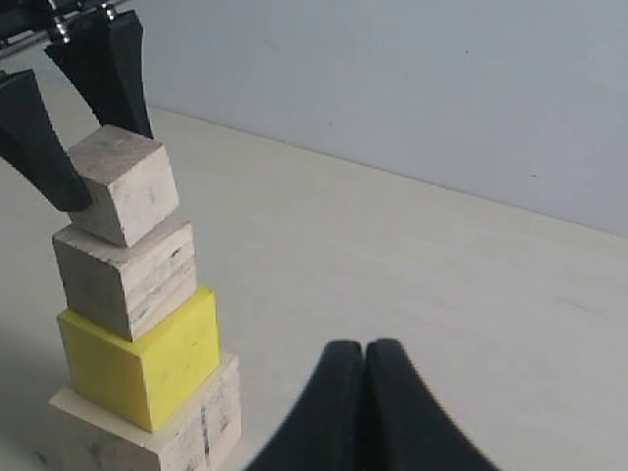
Is the small wood cube near column 123, row 167 narrower than a width of 1.9 centimetres? Return a boolean. false
The yellow cube near column 141, row 379 stays where it is. Does the small wood cube near column 123, row 167 need to move up or down in the image to get there? down
Imagine sliding the yellow cube near column 141, row 379 to where the large cube near column 123, row 288 is: how far left/right, up/down and forward/back does it go, by the camera's axes? Answer in cm. Positive means left and down and forward. 0.0, -5.1, -2.6
